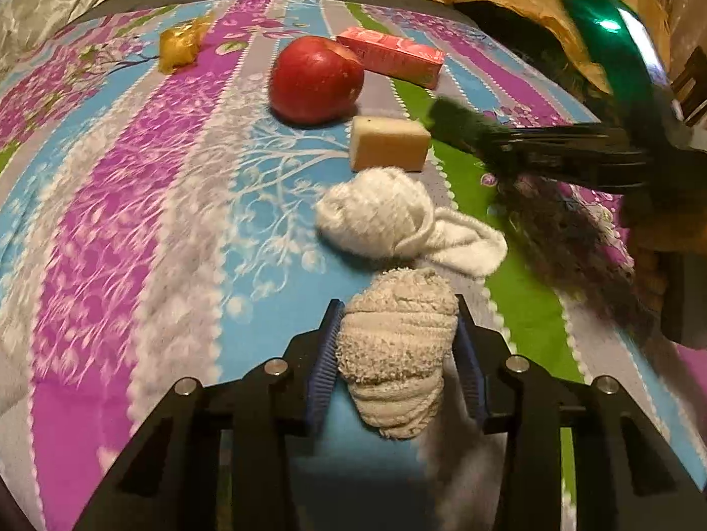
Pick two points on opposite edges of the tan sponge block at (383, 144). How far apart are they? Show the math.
Physical size ≈ 5.3 cm
Edge pixels: (350, 143), (430, 146)
Apparent size = sqrt((430 - 350)^2 + (146 - 143)^2) = 80 px
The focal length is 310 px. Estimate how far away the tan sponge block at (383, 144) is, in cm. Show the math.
Depth = focal length * physical size / apparent size = 310 * 5.3 / 80 = 20.5 cm
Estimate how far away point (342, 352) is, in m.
0.095
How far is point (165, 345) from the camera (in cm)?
9.5
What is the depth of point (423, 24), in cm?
61.2
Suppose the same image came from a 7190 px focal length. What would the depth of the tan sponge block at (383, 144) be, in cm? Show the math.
Depth = focal length * physical size / apparent size = 7190 * 5.3 / 80 = 476.3 cm
